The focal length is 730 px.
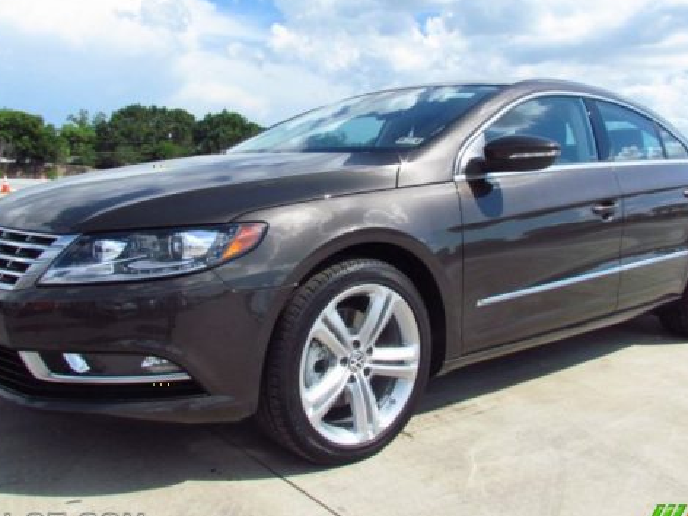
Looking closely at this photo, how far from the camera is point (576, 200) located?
3.39 metres

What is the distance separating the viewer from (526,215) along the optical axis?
10.3ft

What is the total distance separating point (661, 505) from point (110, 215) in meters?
2.02

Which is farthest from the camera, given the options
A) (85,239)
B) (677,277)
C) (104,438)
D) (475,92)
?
(677,277)

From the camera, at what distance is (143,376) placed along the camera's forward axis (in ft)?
7.65

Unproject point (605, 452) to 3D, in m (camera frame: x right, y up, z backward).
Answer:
(0.98, -0.73, -2.80)

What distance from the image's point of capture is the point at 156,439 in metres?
2.83

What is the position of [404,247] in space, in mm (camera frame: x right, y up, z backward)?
(226, 42, -2731)

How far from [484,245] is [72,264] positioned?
5.21 ft

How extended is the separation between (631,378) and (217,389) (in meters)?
2.28

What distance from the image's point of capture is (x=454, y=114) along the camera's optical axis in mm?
3168

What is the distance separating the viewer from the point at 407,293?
2.74m

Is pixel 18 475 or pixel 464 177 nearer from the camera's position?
pixel 18 475

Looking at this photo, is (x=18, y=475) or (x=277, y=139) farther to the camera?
(x=277, y=139)

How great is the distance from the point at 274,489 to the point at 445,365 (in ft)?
2.92

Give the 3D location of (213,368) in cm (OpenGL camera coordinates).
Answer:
(-42, -35, -234)

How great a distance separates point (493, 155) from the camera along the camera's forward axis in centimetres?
295

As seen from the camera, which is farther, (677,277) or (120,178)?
(677,277)

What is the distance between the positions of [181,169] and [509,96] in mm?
1516

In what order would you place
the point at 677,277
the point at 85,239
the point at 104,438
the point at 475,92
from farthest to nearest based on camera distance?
the point at 677,277 → the point at 475,92 → the point at 104,438 → the point at 85,239

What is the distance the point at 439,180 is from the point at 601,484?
1240 millimetres

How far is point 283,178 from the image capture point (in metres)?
2.59

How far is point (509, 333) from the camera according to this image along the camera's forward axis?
3.15 m
